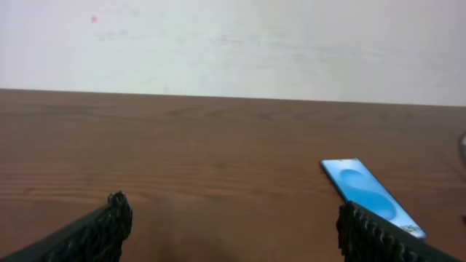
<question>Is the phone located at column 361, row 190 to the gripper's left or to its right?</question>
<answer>Right.</answer>
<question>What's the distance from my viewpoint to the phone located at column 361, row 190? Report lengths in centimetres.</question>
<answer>35.2 centimeters.</answer>
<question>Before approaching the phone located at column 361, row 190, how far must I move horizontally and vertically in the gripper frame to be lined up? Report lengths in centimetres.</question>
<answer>19.1 centimeters to the right / 16.2 centimeters down.</answer>
